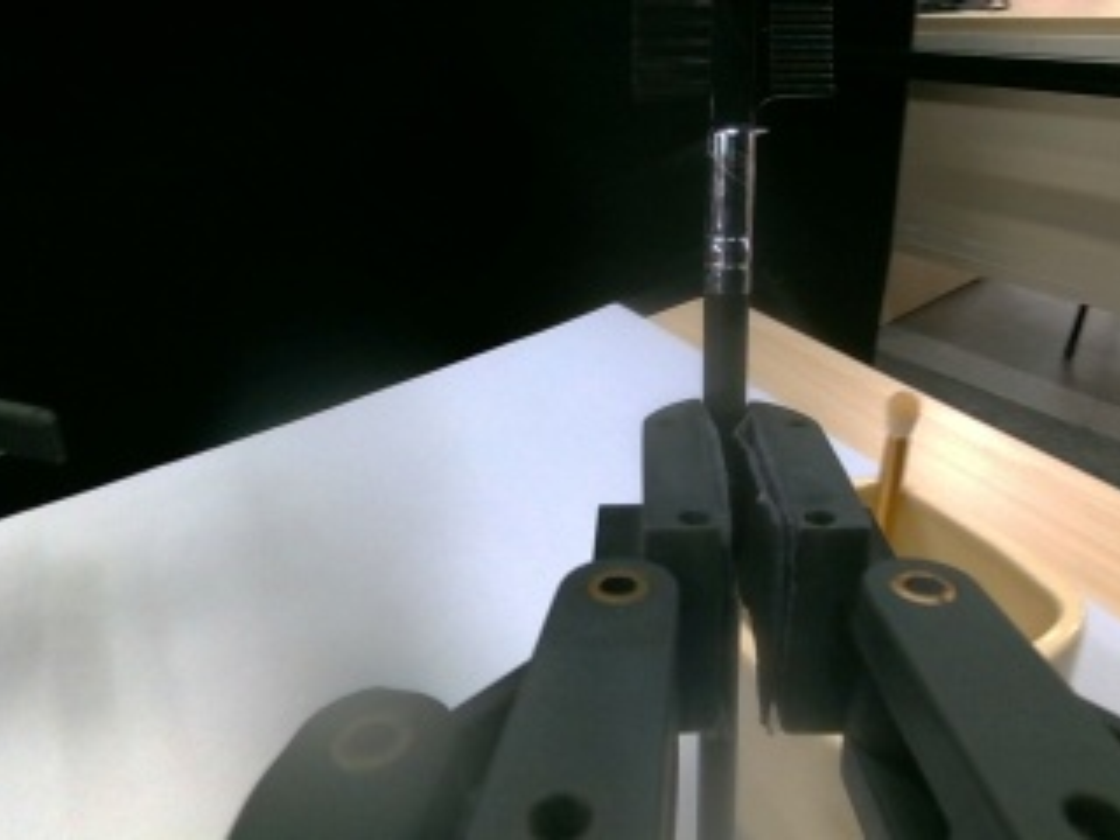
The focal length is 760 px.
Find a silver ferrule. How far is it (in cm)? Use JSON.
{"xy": [733, 138], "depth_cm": 10.8}
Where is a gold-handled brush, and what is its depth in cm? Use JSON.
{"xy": [901, 411], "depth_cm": 22.8}
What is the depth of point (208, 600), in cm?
39.5
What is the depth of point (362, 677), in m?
0.340
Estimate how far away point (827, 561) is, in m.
0.076
